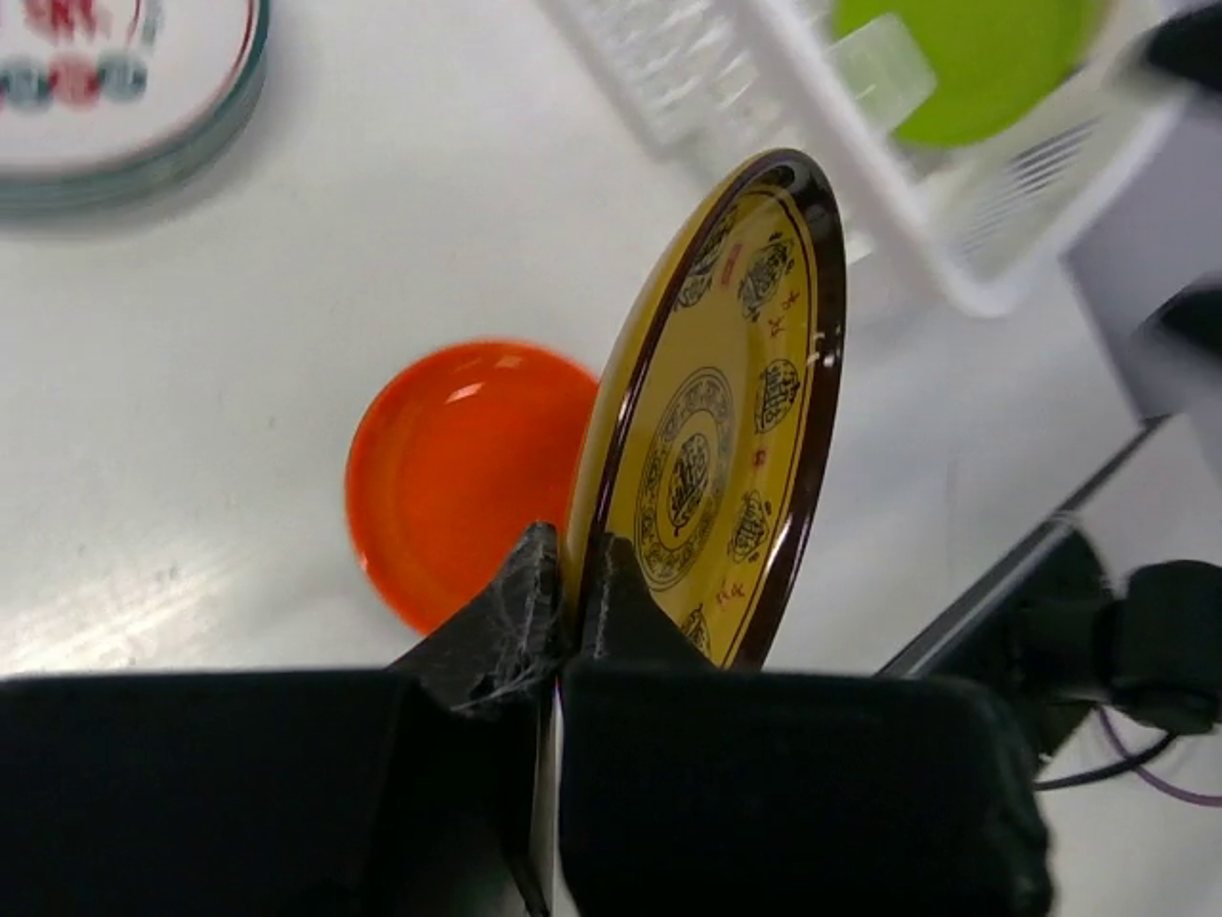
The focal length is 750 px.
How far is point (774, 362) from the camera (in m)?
0.213
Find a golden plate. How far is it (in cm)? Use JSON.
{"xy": [707, 447], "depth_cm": 19.9}
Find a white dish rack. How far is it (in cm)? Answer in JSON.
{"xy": [718, 81], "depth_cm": 44.6}
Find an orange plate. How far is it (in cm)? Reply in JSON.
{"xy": [468, 444], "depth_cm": 35.8}
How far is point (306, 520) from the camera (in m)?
0.329
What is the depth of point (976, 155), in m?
0.535
